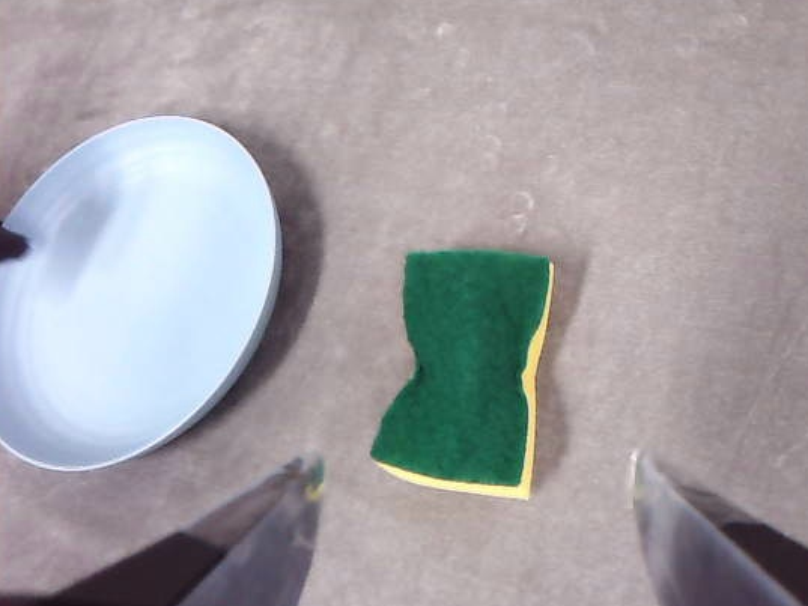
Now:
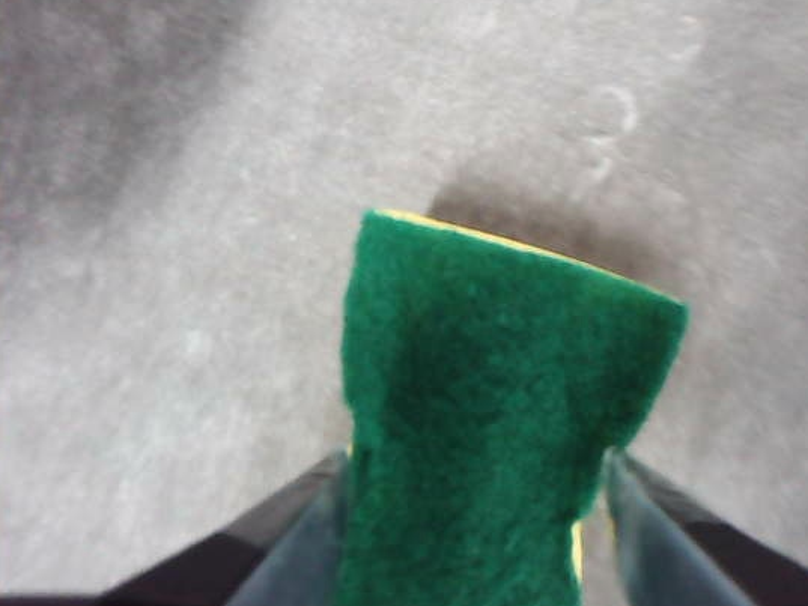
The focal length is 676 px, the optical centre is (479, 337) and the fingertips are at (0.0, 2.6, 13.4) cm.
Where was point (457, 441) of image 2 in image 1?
[455, 334]
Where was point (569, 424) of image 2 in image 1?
[506, 322]
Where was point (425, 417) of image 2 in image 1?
[440, 330]
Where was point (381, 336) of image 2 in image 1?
[419, 302]
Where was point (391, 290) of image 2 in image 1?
[421, 281]
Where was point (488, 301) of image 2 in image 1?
[460, 274]
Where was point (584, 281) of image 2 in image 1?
[499, 255]
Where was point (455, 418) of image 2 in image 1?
[453, 327]
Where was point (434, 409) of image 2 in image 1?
[444, 325]
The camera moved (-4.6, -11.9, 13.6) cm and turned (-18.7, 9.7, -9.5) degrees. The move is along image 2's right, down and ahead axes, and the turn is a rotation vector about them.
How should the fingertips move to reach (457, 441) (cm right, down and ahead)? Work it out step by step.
Same point in image 1: (455, 334)
Lens distortion: small
Without the rotation = (455, 334) rotated by (18.7, -9.7, 9.5) degrees = (354, 88)
Parallax in y = 88 - 441 = -353 px
Pixels from centre = 88 - 337 = -249 px
Depth = (focal length * move down - pixels from centre * move ahead) / parallax = (676 * (-11.9) - (-249) * 13.6) / (-353) = (-8044.4 - (-3386.4)) / (-353) = -4658 / (-353) = 13.2 cm
Right of the camera = (x - centre x) * depth / focal length = (457 - 479) * 13.2 / 676 = -0.4 cm
Down from the camera = (y - centre y) * depth / focal length = (441 - 337) * 13.2 / 676 = 2.0 cm
From the fingertips = (right, down, depth) - fingertips = (-0.4, 2.0, 13.2) - (0.0, 2.6, 13.4) = (-0.4, -0.6, -0.2) cm
Would closing now pinch that exact spot? yes
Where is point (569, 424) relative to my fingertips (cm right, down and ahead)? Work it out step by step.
Same point in image 1: (506, 322)
Lens distortion: small
Without the rotation = (506, 322) rotated by (18.7, -9.7, 9.5) degrees = (410, 86)
Parallax in y = 86 - 424 = -338 px
Pixels from centre = 86 - 337 = -251 px
Depth = (focal length * move down - pixels from centre * move ahead) / parallax = (676 * (-11.9) - (-251) * 13.6) / (-338) = (-8044.4 - (-3413.6)) / (-338) = -4630.8 / (-338) = 13.7 cm
Right of the camera = (x - centre x) * depth / focal length = (569 - 479) * 13.7 / 676 = 1.8 cm
Down from the camera = (y - centre y) * depth / focal length = (424 - 337) * 13.7 / 676 = 1.8 cm
From the fingertips = (right, down, depth) - fingertips = (1.8, 1.8, 13.7) - (0.0, 2.6, 13.4) = (1.8, -0.8, 0.3) cm
Would closing now pinch that exact spot? maybe
